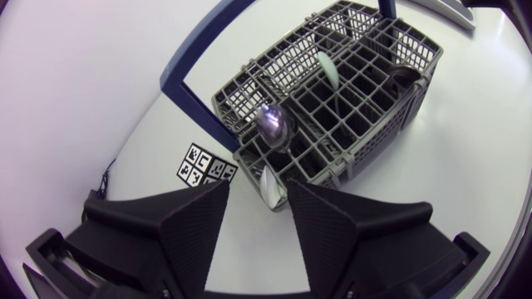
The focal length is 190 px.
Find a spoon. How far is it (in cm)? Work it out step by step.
Position in the image: (270, 189)
Edges: (261, 177), (279, 202)
Size in pixels = sqrt((279 - 261)^2 + (202 - 177)^2) = 31 px
Actual size: about 2.3 cm
Depth = focal length * actual size / size in pixels = 190 * 2.3 / 31 = 14.1 cm
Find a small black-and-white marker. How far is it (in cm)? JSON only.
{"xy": [205, 164], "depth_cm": 25.5}
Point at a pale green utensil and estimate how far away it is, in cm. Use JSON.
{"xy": [327, 66], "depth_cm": 12.7}
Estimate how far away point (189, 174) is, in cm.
26.3
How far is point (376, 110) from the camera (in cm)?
12.0
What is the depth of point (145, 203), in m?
0.053
